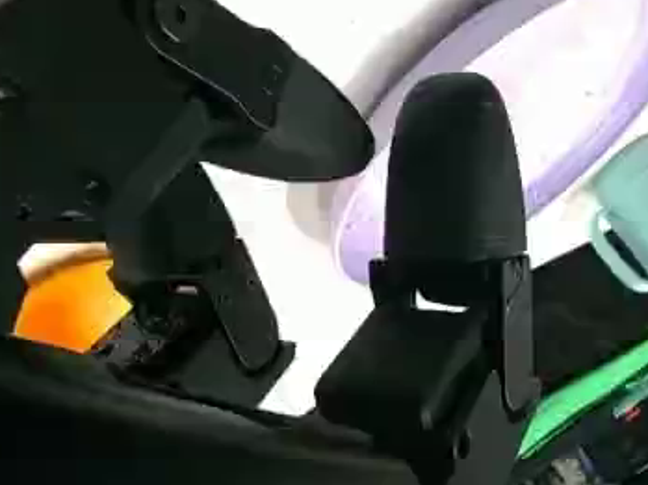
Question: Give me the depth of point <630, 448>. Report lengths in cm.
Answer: Its depth is about 340.6 centimetres.

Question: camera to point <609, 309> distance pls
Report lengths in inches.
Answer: Estimated at 38.3 inches.

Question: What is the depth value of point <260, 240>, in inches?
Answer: That's 12.3 inches.

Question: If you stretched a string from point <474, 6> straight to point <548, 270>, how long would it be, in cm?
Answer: The distance is about 77.9 centimetres.

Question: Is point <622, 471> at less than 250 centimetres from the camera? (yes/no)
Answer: No

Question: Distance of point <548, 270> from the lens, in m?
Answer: Somewhere near 0.987 metres.

